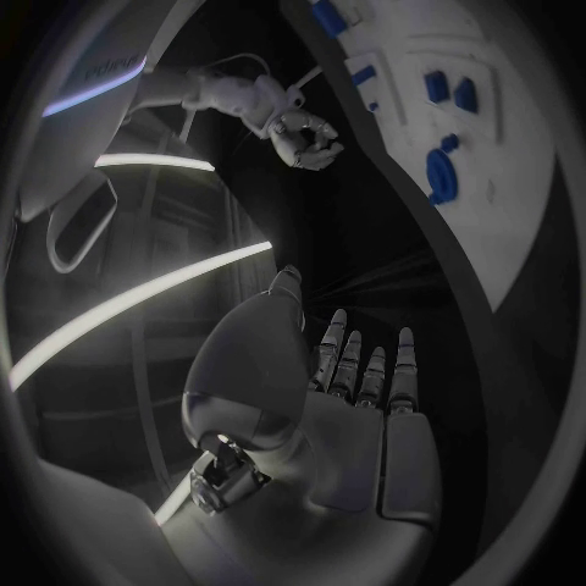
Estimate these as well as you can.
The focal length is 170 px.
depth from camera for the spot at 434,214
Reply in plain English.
Roughly 23.1 centimeters from the viewpoint.
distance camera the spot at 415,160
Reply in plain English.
22.8 centimeters.
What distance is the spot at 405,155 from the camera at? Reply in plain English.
Its depth is about 25.4 centimeters.
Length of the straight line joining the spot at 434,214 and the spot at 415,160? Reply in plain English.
Best guess: 8.9 centimeters.
